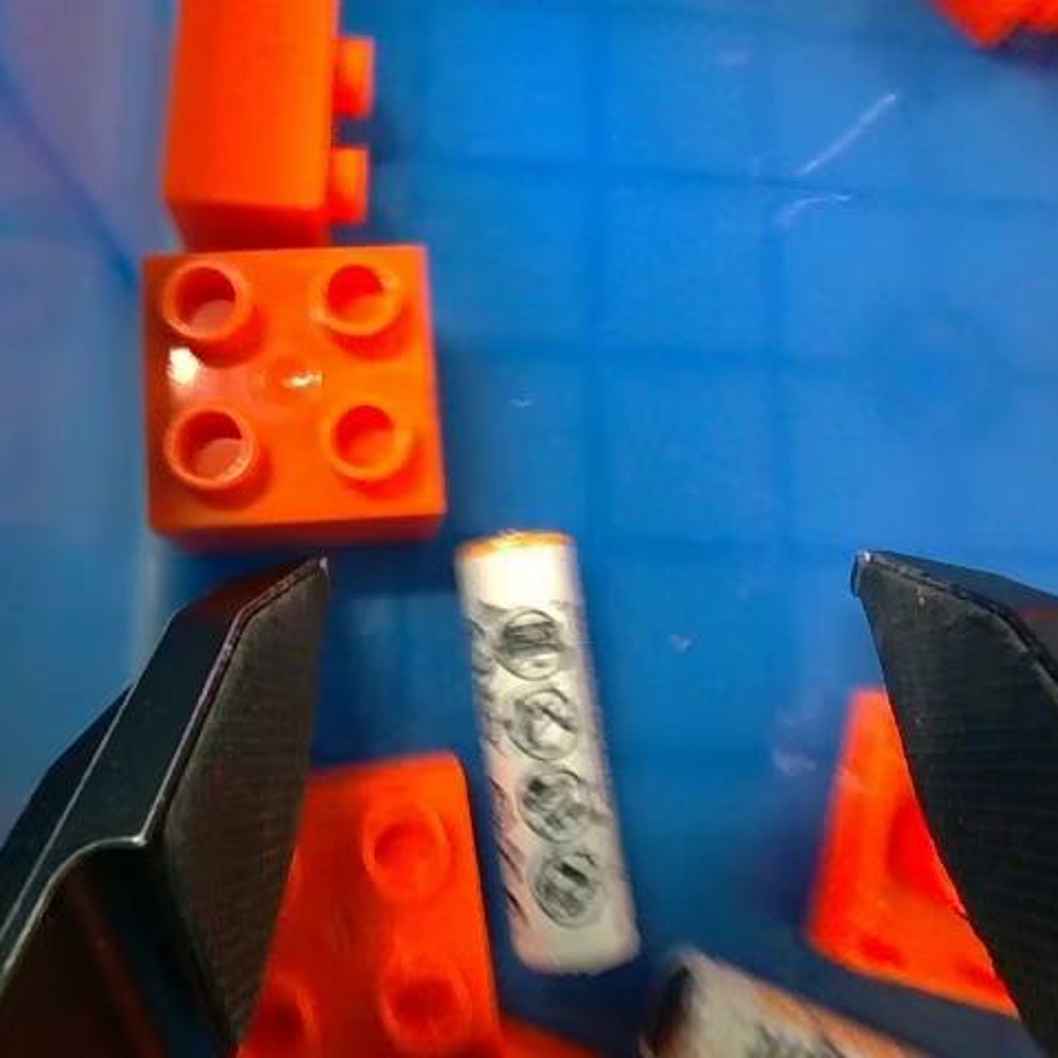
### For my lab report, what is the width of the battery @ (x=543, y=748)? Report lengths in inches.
0.5 inches

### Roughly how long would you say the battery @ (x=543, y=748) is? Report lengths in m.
0.050 meters

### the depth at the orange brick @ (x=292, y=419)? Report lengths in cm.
9.4 centimeters

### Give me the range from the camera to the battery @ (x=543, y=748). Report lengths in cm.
9.9 centimeters

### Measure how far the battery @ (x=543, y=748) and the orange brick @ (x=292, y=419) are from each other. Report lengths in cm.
4.6 centimeters

